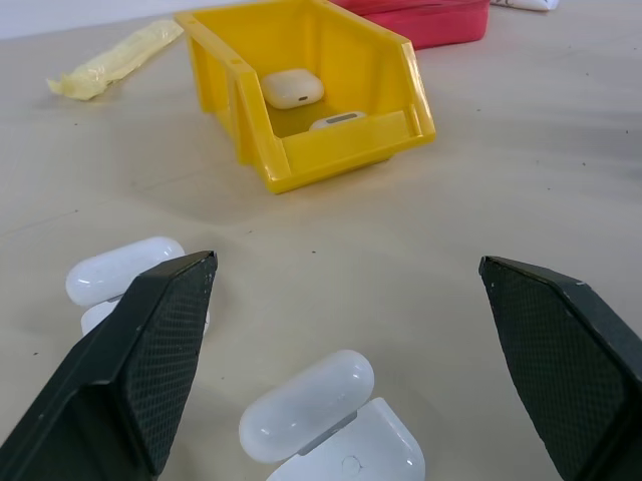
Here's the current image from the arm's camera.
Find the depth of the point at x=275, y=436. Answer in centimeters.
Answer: 13 cm
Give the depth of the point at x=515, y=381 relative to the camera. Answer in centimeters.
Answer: 8 cm
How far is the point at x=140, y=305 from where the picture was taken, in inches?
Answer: 3 in
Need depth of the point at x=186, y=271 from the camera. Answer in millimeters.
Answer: 81 mm
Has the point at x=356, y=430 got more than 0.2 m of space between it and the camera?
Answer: No
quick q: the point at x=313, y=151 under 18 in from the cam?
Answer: Yes
